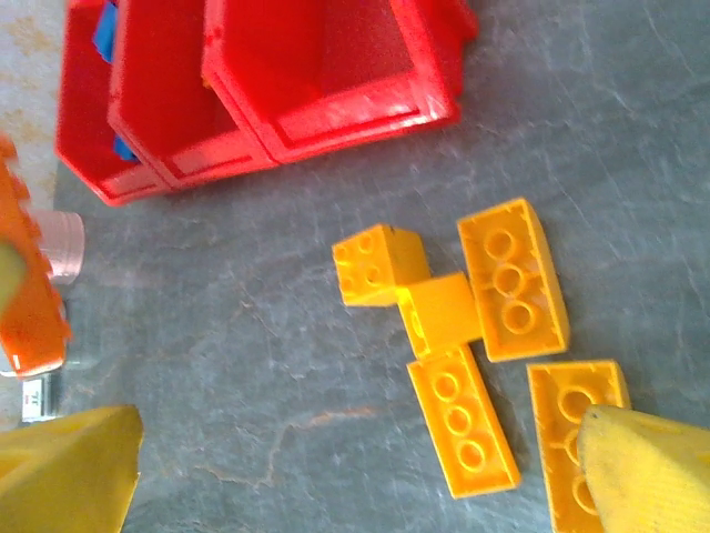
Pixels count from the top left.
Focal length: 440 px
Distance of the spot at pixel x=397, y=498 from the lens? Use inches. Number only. 9.1
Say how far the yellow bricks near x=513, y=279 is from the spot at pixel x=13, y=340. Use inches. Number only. 8.2
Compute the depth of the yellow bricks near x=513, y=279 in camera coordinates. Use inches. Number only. 7.3
